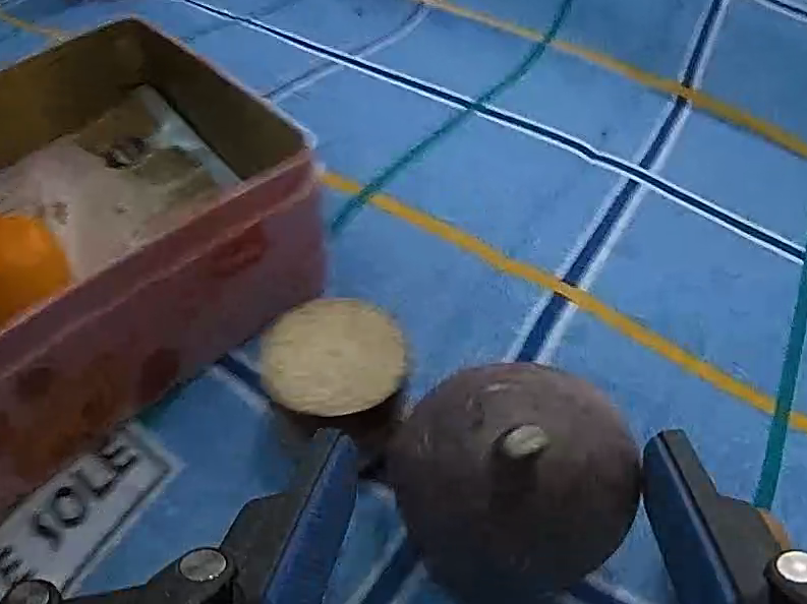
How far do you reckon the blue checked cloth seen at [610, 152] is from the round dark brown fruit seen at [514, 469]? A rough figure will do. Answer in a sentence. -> The 3D distance between the blue checked cloth seen at [610, 152] and the round dark brown fruit seen at [514, 469] comes to 18 cm.
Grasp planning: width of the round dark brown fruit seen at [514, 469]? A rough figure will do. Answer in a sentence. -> The round dark brown fruit seen at [514, 469] is roughly 4 cm across.
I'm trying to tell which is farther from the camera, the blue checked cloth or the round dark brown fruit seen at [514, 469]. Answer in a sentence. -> In terms of distance to the camera, between the blue checked cloth and the round dark brown fruit seen at [514, 469] the larger belongs to the blue checked cloth.
